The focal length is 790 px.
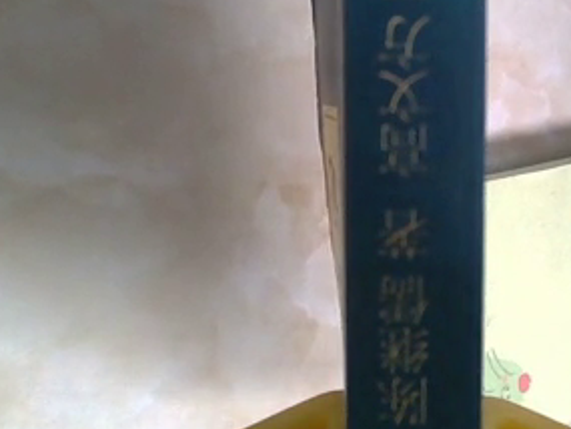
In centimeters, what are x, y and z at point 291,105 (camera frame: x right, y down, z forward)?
(0.2, -2.9, 20.9)

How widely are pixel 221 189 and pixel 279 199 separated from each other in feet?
0.056

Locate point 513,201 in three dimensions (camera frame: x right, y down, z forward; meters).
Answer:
(0.072, -0.004, 0.241)

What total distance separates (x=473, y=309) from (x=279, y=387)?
0.577ft

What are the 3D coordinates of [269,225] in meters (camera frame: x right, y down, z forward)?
(-0.004, 0.003, 0.210)

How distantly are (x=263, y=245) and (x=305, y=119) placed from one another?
35 millimetres

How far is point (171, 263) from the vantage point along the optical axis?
0.197m

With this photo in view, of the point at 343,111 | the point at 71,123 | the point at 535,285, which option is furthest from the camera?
the point at 535,285

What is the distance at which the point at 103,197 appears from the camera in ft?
0.608

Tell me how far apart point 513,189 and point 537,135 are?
0.036 metres

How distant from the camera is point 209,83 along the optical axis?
19.5 cm

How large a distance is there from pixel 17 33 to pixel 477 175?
0.145 meters

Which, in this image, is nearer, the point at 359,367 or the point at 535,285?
the point at 359,367

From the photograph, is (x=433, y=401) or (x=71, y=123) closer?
(x=433, y=401)

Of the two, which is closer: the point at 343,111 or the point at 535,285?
the point at 343,111

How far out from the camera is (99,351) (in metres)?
0.190

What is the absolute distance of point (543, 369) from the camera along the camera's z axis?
0.260 metres

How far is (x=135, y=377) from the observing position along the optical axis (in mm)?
196

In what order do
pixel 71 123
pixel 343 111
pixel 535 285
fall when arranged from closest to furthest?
pixel 343 111, pixel 71 123, pixel 535 285

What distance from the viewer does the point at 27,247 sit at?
0.585ft

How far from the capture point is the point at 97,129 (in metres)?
0.183

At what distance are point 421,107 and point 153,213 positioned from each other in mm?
152

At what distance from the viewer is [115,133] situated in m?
0.185
